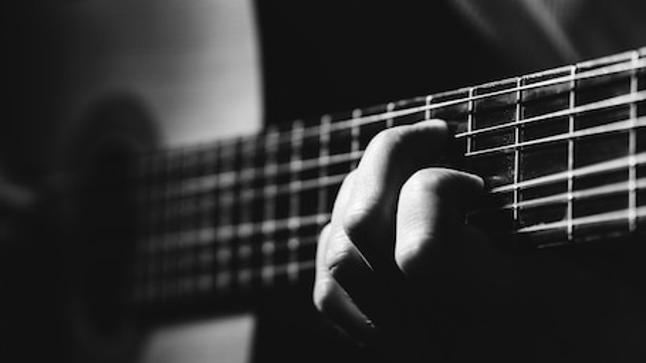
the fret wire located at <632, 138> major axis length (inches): 1.8
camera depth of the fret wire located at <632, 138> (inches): 17.1
